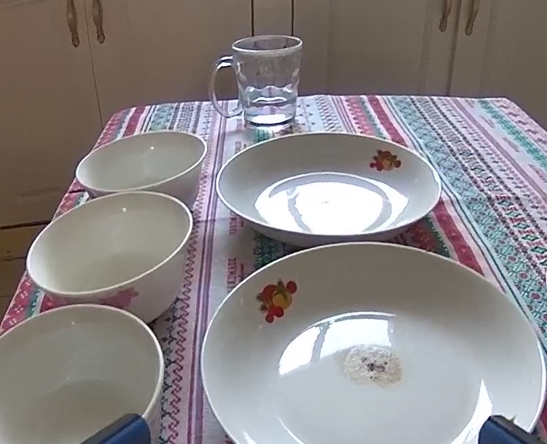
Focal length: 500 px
measured depth of pixel (182, 298): 13.4 in
the large plate at (372, 370) to the smaller deep plate at (328, 194) dist: 7.8 in
the smaller deep plate at (328, 194) range from camera: 17.2 in
3D distance between pixel (136, 429) and pixel (428, 357): 7.8 in
